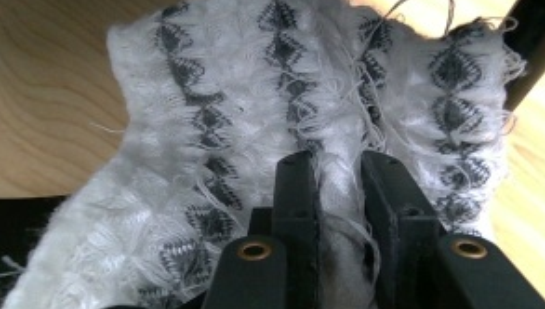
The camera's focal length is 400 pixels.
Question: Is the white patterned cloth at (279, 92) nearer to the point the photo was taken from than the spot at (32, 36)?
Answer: Yep

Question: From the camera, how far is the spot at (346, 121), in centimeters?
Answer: 10.2

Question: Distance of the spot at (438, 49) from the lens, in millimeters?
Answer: 99

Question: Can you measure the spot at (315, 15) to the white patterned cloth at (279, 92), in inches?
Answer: 0.9

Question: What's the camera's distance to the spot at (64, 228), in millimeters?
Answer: 91

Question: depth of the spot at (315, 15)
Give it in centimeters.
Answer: 11.0

